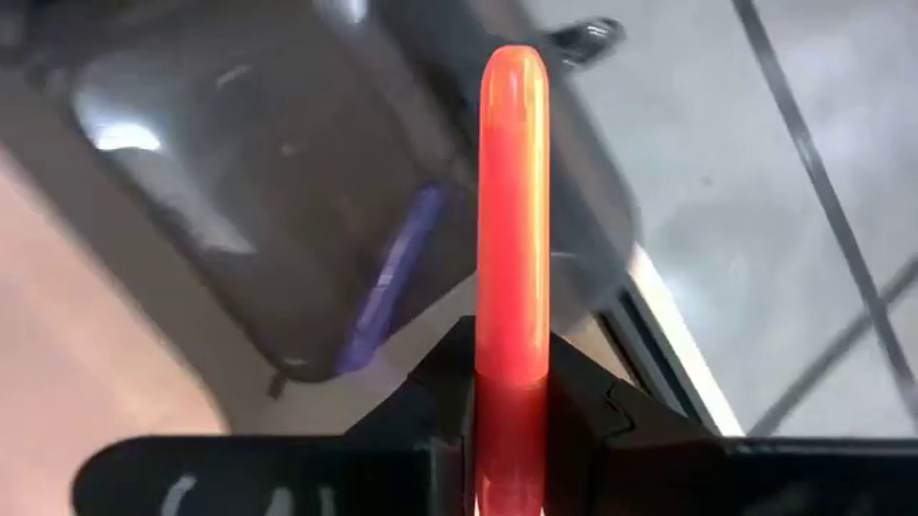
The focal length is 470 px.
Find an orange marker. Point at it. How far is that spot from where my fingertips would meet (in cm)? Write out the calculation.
Where the fingertips would meet: pixel (505, 342), depth: about 11.0 cm
Orange marker: pixel (511, 313), depth: about 7.5 cm
Ahead = object depth - fingertip depth = 7.5 - 11.0 = -3.5 cm
Right of the fingertips: about -0.2 cm
Down from the fingertips: about -1.1 cm
Distance = sqrt(ahead^2 + right^2 + down^2) = sqrt((-3.5)^2 + (-0.2)^2 + (-1.1)^2) = 3.7 cm
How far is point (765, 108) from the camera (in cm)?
134.4
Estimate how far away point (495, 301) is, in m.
0.08
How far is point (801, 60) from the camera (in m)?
1.35
